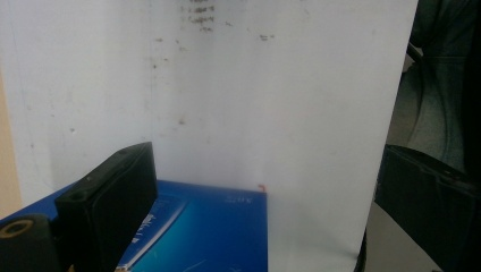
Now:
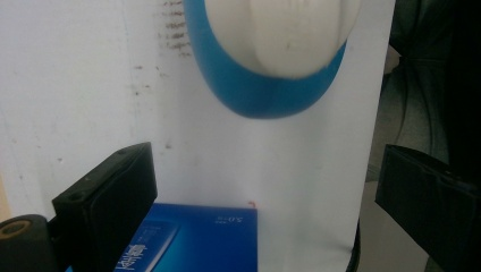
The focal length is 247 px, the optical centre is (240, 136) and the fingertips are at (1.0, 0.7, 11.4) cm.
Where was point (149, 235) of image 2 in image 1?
[157, 206]
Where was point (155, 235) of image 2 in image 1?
[164, 207]
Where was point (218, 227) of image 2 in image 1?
[226, 207]
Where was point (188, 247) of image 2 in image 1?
[197, 221]
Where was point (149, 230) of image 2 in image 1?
[157, 202]
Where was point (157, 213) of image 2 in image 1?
[166, 189]
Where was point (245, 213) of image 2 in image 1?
[255, 196]
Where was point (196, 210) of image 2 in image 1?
[205, 189]
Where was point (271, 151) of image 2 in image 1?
[285, 133]
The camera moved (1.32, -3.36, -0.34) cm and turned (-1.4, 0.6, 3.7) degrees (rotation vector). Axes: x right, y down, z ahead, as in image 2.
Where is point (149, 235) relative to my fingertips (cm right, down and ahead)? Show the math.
Match in image 1: (157, 206)
Lens distortion: small
Corrected for the turn = (157, 206) rotated by (1.4, -0.6, -3.7) degrees = (159, 205)
Disparity in y = 205 - 235 = -30 px
Pixels from centre = 205 - 136 = 69 px
Depth = (focal length * move down - pixels from centre * move ahead) / disparity = (247 * (-3.36) - 69 * (-0.34)) / (-30) = (-829.92 - (-23.46)) / (-30) = -806.46 / (-30) = 26.9 cm
Right of the camera = (x - centre x) * depth / focal length = (149 - 240) * 26.9 / 247 = -9.9 cm
Down from the camera = (y - centre y) * depth / focal length = (235 - 136) * 26.9 / 247 = 10.8 cm
Offset = (right, down, depth) - fingertips = (-9.9, 10.8, 26.9) - (1.0, 0.7, 11.4) = (-10.9, 10.1, 15.5) cm
Between the fingers? no
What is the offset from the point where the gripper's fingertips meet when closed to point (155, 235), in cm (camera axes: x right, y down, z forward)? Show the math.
Match in image 1: (164, 207)
Lens distortion: small
Corrected for the turn = (164, 207) rotated by (1.4, -0.6, -3.7) degrees = (166, 206)
Disparity in y = 206 - 235 = -29 px
Pixels from centre = 206 - 136 = 70 px
Depth = (focal length * move down - pixels from centre * move ahead) / disparity = (247 * (-3.36) - 70 * (-0.34)) / (-29) = (-829.92 - (-23.8)) / (-29) = -806.12 / (-29) = 27.8 cm
Right of the camera = (x - centre x) * depth / focal length = (155 - 240) * 27.8 / 247 = -9.6 cm
Down from the camera = (y - centre y) * depth / focal length = (235 - 136) * 27.8 / 247 = 11.1 cm
Offset = (right, down, depth) - fingertips = (-9.6, 11.1, 27.8) - (1.0, 0.7, 11.4) = (-10.6, 10.4, 16.4) cm
Between the fingers? no
